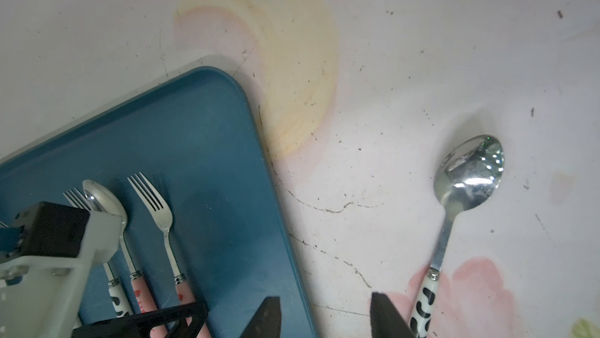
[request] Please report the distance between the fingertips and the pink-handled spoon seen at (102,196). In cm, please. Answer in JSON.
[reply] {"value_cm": 24.8}
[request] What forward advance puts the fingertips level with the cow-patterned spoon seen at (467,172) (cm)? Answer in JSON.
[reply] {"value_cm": 7.1}
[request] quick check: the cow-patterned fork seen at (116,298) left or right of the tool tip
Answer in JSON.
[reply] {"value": "left"}
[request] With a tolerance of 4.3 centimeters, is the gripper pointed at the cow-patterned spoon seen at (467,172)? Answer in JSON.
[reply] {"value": false}
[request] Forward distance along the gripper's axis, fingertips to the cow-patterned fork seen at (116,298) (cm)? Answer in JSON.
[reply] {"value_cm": 10.5}
